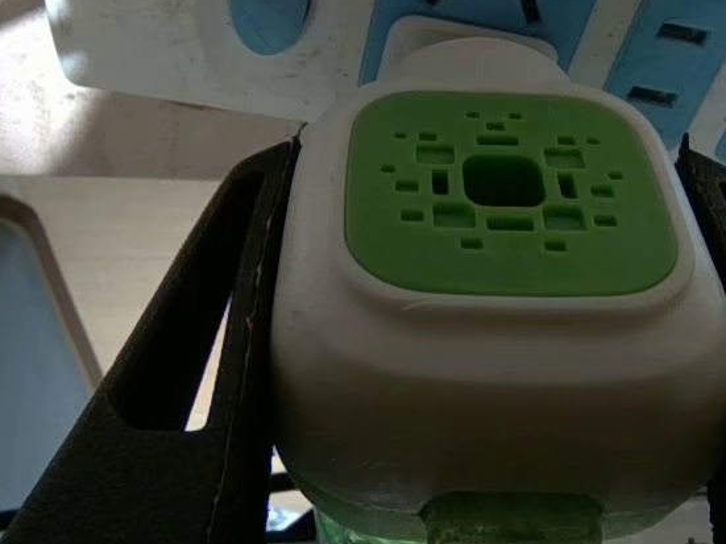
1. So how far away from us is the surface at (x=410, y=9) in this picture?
13.5 cm.
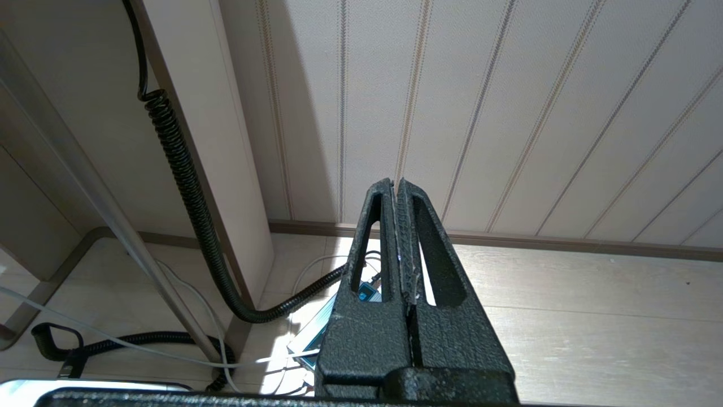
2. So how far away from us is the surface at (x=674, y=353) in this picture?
73.7 cm.
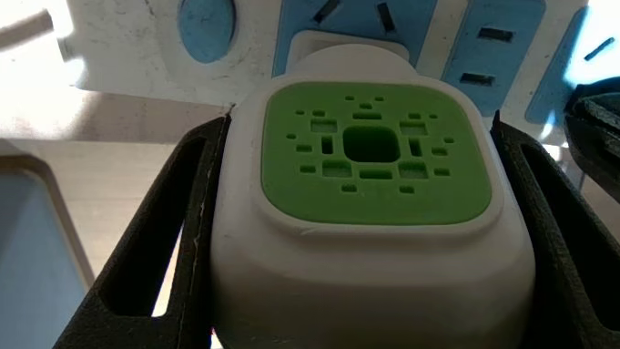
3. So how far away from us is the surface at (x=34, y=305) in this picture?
113.0 cm.
